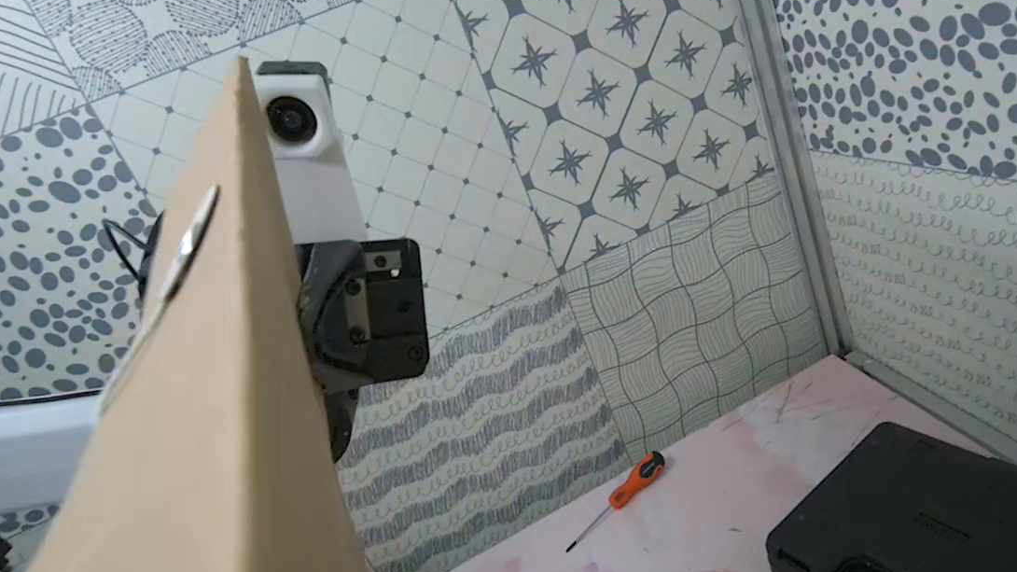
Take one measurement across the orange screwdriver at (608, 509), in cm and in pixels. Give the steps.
Real size ~ 15.4 cm
Edge pixels: (567, 551), (661, 456)
Apparent size = sqrt((661 - 567)**2 + (551 - 456)**2) = 134 px
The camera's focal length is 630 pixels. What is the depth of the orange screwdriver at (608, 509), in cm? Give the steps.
Depth = focal length * real size / apparent size = 630 * 15.4 / 134 = 72.4 cm
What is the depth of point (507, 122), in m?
0.703
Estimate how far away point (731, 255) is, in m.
0.832
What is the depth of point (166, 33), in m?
0.591
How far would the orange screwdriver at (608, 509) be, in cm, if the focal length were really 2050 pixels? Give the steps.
Depth = focal length * real size / apparent size = 2050 * 15.4 / 134 = 235.6 cm
